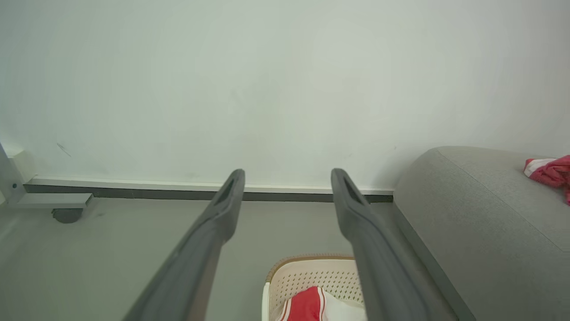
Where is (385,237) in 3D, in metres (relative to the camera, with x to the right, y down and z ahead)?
(0.035, 0.024, 0.076)

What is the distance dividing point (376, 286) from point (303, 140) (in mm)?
627

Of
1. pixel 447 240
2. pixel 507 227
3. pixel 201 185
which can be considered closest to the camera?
pixel 507 227

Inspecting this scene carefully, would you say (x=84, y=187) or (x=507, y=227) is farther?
(x=84, y=187)

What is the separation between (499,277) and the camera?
0.41m

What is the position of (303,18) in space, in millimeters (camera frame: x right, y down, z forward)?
(43, -360, 502)

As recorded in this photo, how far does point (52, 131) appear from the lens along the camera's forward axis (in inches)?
20.87

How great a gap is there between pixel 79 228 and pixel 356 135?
0.84 metres

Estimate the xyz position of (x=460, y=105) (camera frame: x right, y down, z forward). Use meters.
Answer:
(0.588, -0.219, 0.706)

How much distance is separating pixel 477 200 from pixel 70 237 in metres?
1.01

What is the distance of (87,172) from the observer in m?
0.61

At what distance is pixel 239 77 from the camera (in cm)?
54.9

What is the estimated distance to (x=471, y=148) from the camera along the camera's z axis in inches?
24.91

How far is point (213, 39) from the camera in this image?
0.49m

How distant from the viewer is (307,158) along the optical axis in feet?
2.36

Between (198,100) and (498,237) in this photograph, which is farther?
(198,100)

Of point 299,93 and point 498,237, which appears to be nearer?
point 498,237

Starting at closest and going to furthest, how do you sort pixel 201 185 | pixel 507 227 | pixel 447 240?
pixel 507 227, pixel 447 240, pixel 201 185

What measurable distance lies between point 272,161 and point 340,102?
10.72 inches

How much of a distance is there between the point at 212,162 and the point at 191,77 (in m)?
0.25

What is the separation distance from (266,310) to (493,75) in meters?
0.94

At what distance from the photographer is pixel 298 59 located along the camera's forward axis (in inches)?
21.63

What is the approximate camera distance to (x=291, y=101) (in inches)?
23.85
